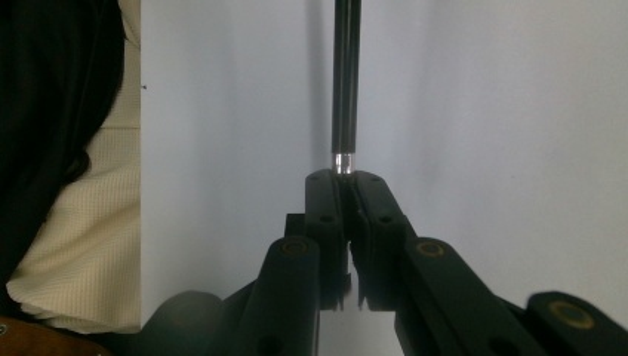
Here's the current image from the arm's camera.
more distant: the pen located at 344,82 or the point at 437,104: point at 437,104
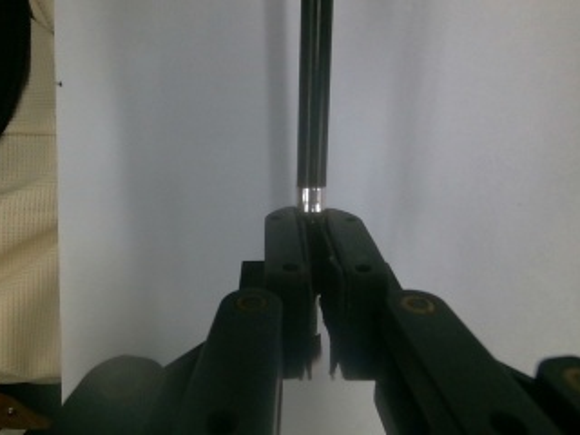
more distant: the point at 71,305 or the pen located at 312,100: point at 71,305
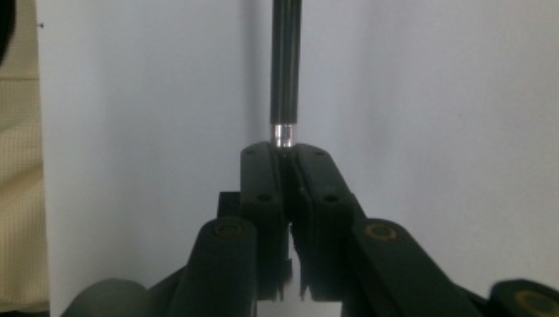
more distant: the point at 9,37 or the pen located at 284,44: point at 9,37
